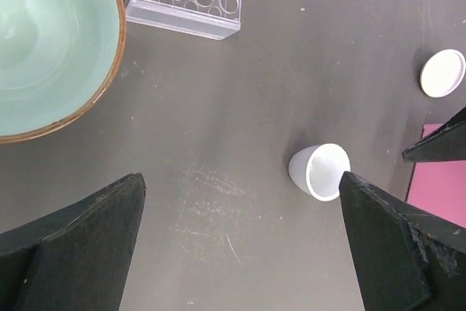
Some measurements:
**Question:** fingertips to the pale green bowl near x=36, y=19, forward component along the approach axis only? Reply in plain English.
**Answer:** Close to 100 millimetres.

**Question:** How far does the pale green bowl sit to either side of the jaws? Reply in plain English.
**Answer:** 119 millimetres to the left or so.

